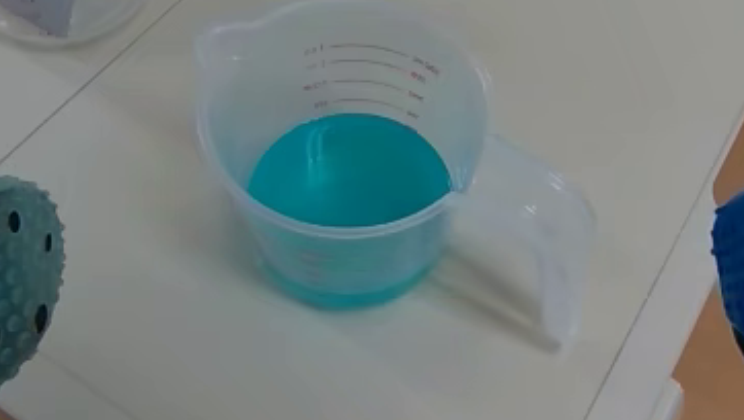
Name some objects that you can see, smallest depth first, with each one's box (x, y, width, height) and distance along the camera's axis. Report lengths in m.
- clear plastic measuring cup: [195, 0, 399, 344]; 0.291 m
- blue liquid: [249, 113, 203, 113]; 0.324 m

